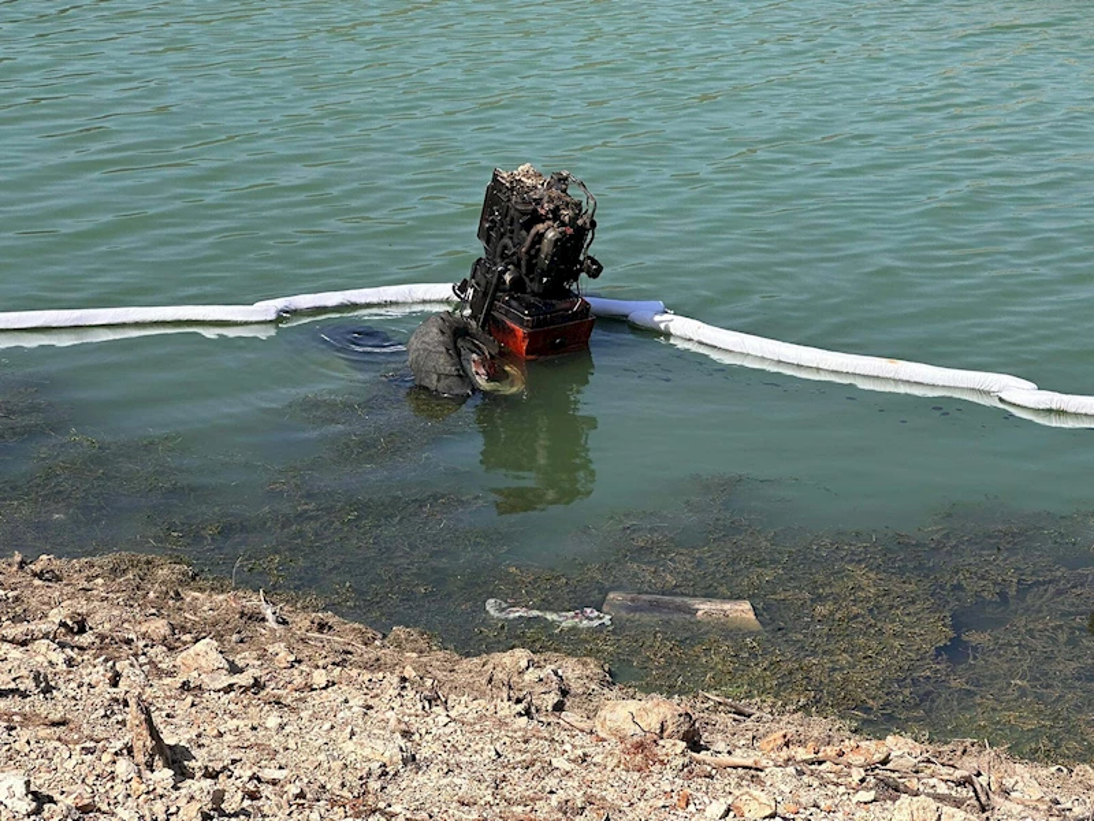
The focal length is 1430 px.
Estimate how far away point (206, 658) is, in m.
7.285
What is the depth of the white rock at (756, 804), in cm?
603.9
